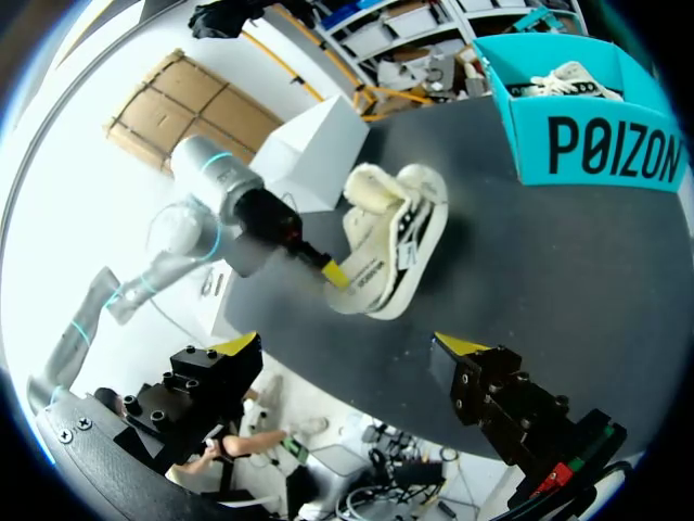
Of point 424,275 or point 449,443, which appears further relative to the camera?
point 424,275

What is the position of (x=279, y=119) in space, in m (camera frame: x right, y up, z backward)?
(-0.525, 1.074, -1.510)

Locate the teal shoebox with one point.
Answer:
[592, 153]

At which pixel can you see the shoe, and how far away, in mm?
(392, 244), 270 mm

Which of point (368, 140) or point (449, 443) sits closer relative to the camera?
point (449, 443)

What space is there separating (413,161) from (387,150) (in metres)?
0.10

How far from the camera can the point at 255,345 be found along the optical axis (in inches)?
3.89

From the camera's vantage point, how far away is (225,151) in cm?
31.4

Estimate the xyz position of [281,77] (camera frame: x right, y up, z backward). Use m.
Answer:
(-0.572, 1.581, -1.503)

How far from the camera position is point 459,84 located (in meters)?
1.17

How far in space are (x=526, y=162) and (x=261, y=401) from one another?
6.212ft

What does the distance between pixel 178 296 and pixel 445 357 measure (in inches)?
64.16

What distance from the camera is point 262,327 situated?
1.716 feet

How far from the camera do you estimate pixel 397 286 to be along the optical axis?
0.981ft

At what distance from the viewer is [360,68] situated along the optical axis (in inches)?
72.03

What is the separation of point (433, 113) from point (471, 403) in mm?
593

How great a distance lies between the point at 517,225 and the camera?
0.26 metres

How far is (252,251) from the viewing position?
27.7cm

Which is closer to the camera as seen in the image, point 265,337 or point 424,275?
point 424,275
